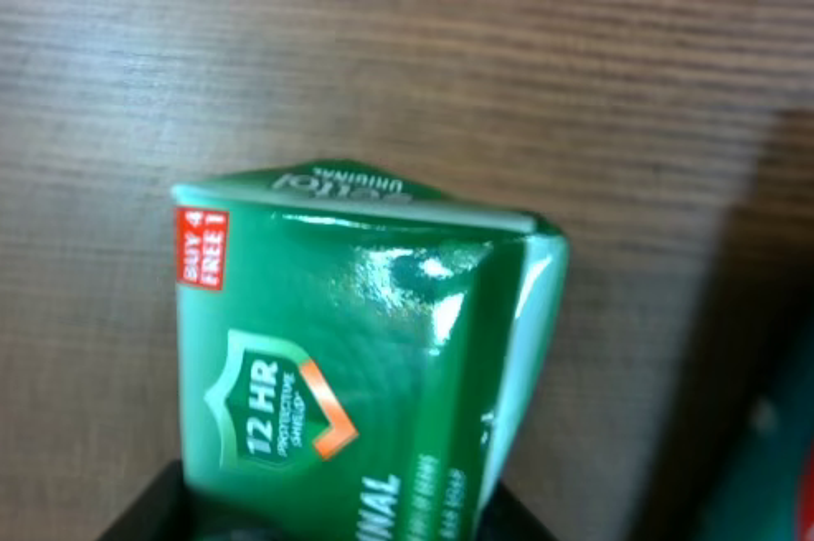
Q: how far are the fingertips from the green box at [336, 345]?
Around 1.6 in, I'd say.
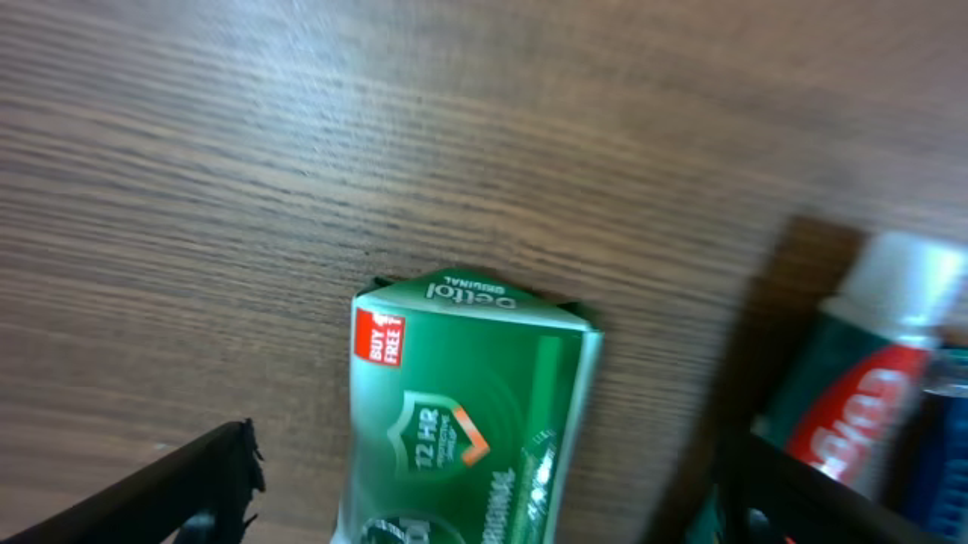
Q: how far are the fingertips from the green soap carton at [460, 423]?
Around 0.6 in, I'd say.
